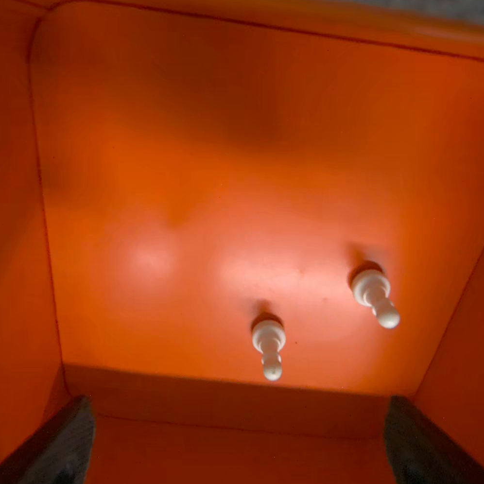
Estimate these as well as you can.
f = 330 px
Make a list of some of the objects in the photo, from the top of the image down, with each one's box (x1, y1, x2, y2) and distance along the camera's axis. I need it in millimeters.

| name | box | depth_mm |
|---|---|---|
| white chess pawn | [351, 269, 400, 328] | 137 |
| white chess pawn | [252, 320, 286, 381] | 148 |

